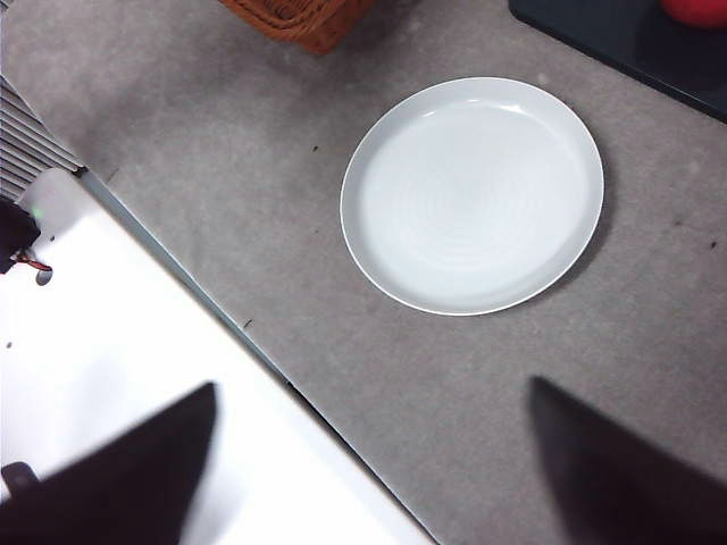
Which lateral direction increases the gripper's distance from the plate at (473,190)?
Left
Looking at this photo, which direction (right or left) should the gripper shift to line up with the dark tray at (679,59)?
Right
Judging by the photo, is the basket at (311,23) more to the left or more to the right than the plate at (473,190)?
Left
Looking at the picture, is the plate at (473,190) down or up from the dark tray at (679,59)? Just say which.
Down
